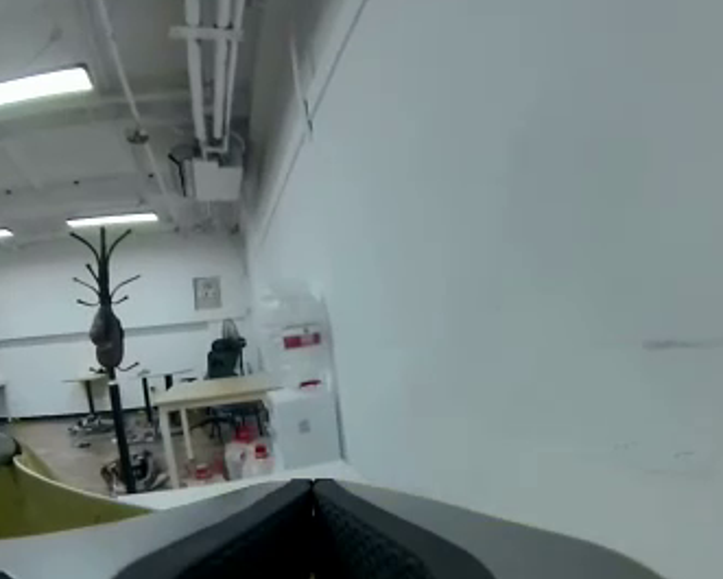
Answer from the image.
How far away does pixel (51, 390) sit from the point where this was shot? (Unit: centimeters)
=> 376 centimeters
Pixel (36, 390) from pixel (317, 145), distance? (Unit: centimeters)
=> 582 centimeters
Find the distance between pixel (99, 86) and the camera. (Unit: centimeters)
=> 221 centimeters
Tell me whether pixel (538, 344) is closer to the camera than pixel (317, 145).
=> yes
